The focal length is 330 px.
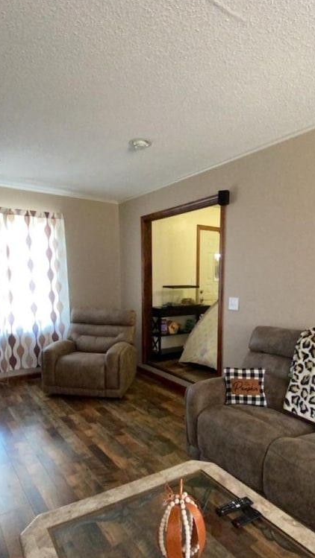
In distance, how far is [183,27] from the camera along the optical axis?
1.57m

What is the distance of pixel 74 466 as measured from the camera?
2.18m

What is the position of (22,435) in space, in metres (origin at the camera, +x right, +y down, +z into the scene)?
(-1.14, 1.33, 2.66)

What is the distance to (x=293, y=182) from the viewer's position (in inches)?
104

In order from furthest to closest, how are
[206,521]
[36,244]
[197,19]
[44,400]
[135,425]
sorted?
[36,244] → [44,400] → [135,425] → [197,19] → [206,521]

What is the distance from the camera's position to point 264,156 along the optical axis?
2.90 meters

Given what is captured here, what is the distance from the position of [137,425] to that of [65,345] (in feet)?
4.71

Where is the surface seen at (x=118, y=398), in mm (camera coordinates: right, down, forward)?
(-426, 1324, 3485)

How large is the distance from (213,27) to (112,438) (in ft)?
8.74

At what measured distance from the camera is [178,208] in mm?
3848

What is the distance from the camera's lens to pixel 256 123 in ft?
8.27

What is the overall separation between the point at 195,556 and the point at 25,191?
4.22 meters

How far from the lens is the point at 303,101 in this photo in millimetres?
2213

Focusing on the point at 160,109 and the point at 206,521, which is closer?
the point at 206,521

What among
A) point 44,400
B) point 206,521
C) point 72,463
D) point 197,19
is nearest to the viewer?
point 206,521

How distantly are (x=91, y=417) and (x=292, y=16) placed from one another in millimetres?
3065

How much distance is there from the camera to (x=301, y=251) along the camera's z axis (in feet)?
8.45

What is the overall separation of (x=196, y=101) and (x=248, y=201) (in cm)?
107

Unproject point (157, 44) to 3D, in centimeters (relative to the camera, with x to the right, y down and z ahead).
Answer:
(0, -106, 169)

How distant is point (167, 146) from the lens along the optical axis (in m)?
2.96

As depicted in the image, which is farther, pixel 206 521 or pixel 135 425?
pixel 135 425

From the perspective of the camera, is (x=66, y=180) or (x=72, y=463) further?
(x=66, y=180)

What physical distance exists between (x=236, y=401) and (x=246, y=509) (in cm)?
106
